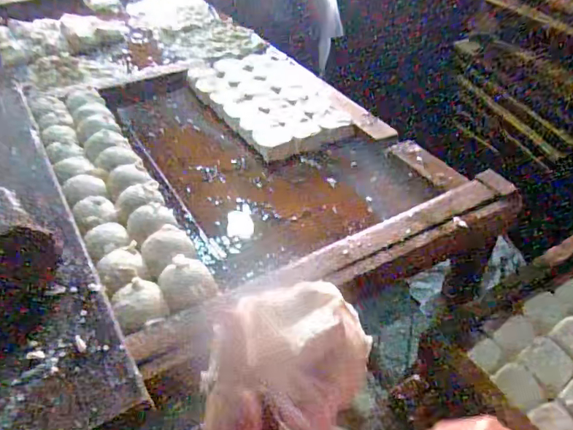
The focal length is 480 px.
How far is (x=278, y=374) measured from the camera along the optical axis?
0.34 m

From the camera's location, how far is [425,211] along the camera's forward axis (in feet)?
2.18

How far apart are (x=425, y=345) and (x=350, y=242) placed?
153 millimetres

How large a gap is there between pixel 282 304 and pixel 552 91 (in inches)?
24.23

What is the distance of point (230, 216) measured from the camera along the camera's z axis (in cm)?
69.7

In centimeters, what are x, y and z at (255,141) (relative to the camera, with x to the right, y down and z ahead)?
(-5.3, -12.3, 81.3)

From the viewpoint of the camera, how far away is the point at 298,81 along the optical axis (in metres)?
0.95

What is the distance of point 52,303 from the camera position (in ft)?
1.58

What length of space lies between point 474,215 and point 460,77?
29.4 centimetres

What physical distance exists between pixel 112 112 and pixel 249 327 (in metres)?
0.65

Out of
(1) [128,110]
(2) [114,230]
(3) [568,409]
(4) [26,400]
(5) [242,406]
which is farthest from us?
(1) [128,110]

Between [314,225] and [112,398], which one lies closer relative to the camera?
[112,398]

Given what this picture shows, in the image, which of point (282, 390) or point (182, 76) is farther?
point (182, 76)

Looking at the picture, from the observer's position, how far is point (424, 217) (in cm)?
65.3

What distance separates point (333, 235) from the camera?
677 millimetres

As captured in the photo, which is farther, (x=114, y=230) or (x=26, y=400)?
(x=114, y=230)

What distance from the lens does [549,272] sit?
63.4cm

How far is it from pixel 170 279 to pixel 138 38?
0.81 meters

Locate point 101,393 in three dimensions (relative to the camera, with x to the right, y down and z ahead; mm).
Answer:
(-165, 160, 432)

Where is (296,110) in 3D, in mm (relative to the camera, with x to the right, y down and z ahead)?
(18, -187, 869)

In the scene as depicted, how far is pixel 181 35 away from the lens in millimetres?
1150

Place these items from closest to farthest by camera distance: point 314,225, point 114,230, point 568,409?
1. point 568,409
2. point 114,230
3. point 314,225

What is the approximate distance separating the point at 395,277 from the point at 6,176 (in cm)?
51.3
